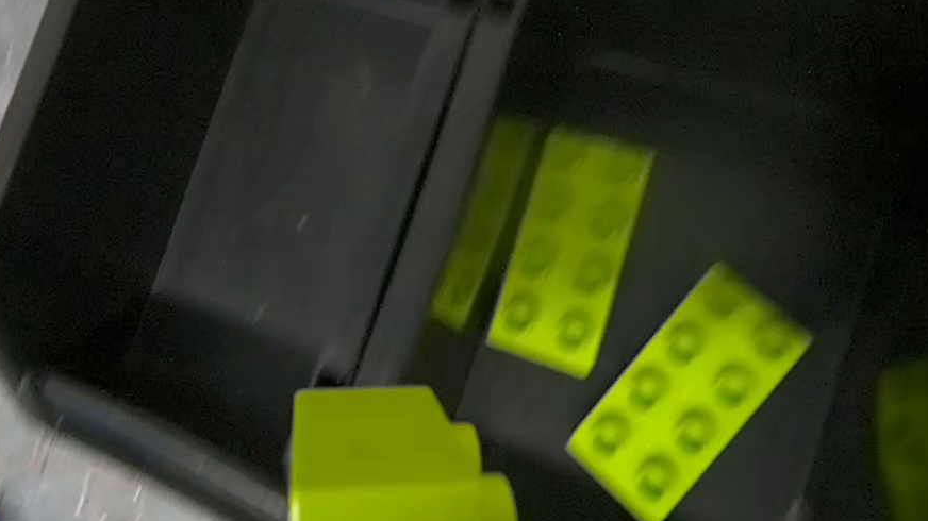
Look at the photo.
**Question:** real length of the green lego @ (707, 369)?
**Answer:** It measures roughly 6.5cm.

**Question:** Along the viewing direction, how far away is the green lego @ (707, 369)?
**Answer:** It's about 19.7cm away.

